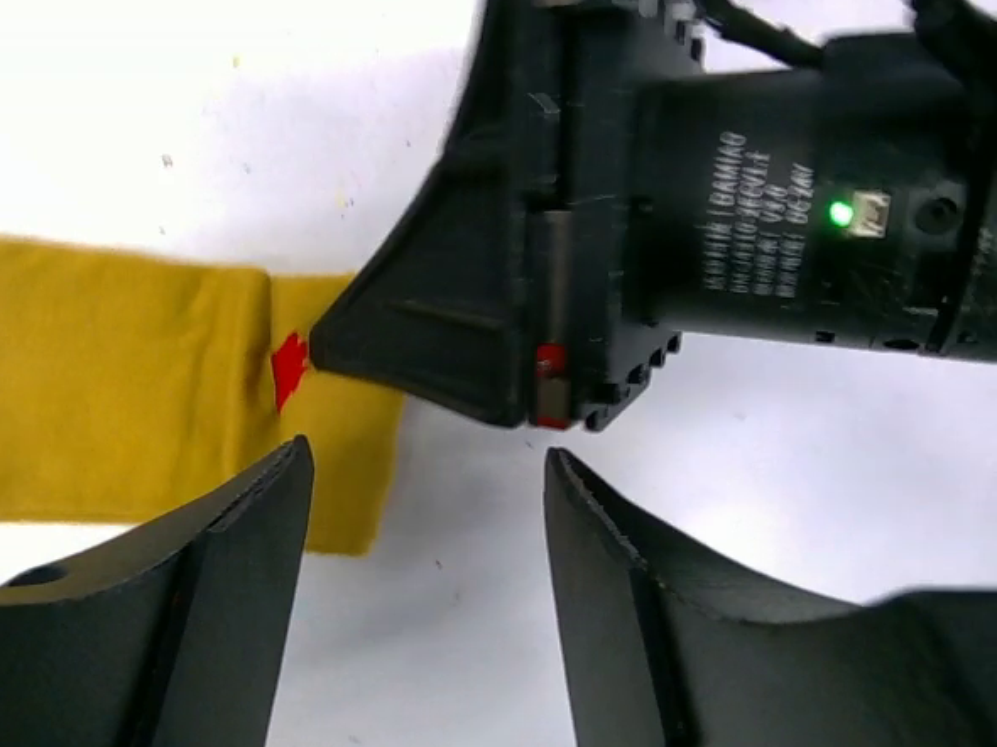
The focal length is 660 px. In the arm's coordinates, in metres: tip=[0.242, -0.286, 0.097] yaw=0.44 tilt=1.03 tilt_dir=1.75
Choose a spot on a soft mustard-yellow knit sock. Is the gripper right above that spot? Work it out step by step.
Soft mustard-yellow knit sock: at (97, 386)
Going straight down, the gripper lands at: (343, 453)
Offset right in the image ~ -0.077 m
Offset up in the image ~ 0.021 m
Image right, in the arm's axes = (cos(yaw), sin(yaw)) = (cos(0.44), sin(0.44)) = (0.905, 0.426)
Image up, in the arm's axes = (-sin(yaw), cos(yaw)) = (-0.426, 0.905)
Move = offset right * image right + offset up * image up = -0.077 * (0.905, 0.426) + 0.021 * (-0.426, 0.905) = (-0.079, -0.014) m
New position = tip + move = (0.242, -0.286) + (-0.079, -0.014) = (0.163, -0.300) m
Distance to move = sqrt((-0.079)**2 + (-0.014)**2) = 0.080 m
Lined up (within 0.02 m)? 0.080 >= 0.02, so no
